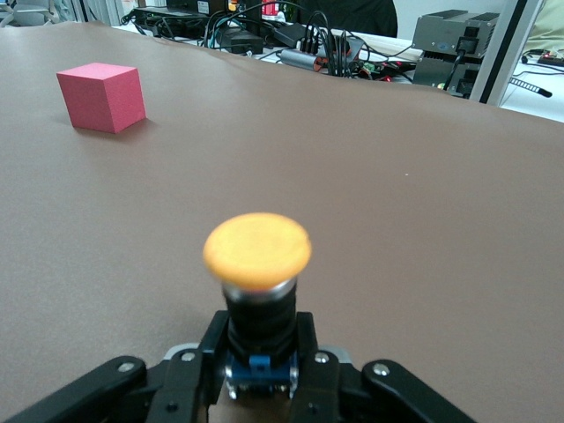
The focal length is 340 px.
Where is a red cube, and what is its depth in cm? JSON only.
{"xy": [102, 96], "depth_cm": 35.8}
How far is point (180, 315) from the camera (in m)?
0.189
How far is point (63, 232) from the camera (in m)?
0.242
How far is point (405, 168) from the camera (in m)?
0.347
